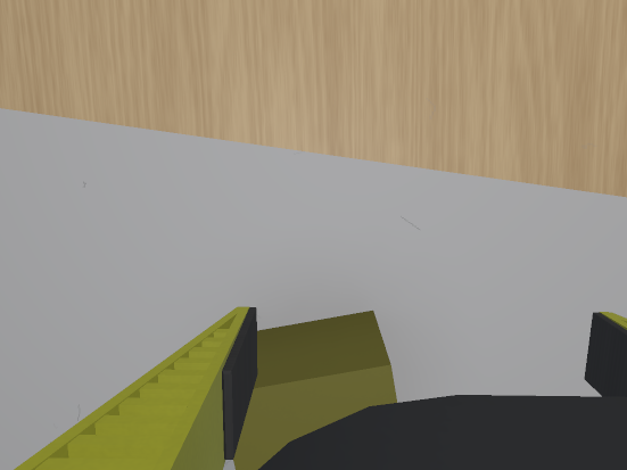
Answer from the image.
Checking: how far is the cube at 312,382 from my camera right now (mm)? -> Its depth is about 143mm.
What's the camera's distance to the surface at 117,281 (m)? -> Looks like 0.192m.
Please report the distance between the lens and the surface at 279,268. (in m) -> Looks like 0.190m.
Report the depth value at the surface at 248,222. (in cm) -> Around 18.7cm.
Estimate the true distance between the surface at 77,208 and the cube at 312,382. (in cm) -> Somewhere around 11.1cm.
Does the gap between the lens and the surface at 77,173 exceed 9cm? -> Yes
